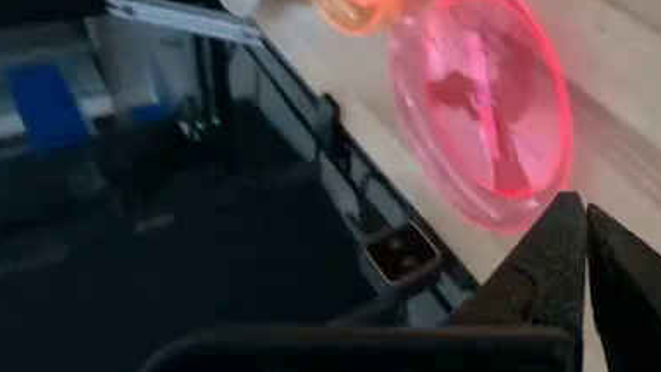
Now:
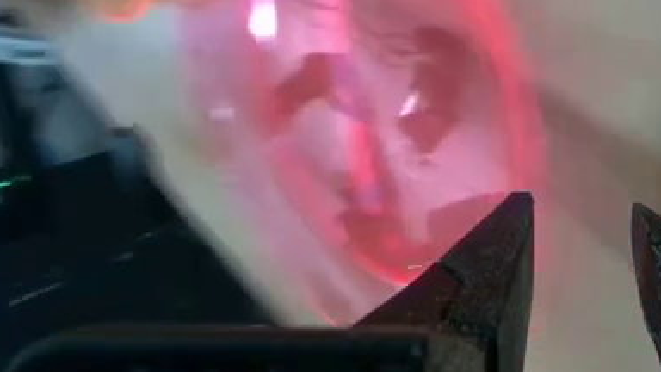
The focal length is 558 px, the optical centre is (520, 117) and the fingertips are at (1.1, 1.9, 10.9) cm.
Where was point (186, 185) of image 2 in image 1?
[363, 134]
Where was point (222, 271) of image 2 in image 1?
[382, 189]
